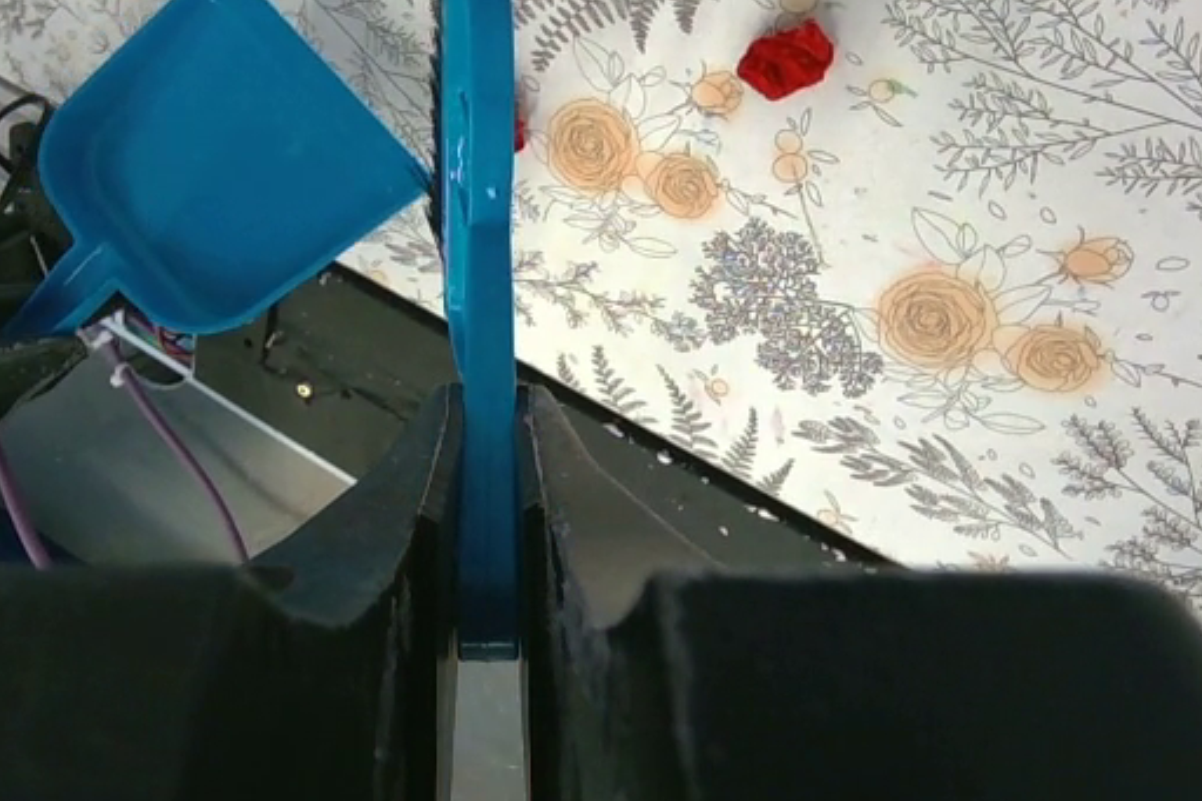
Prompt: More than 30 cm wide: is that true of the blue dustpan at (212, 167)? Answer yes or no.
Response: No.

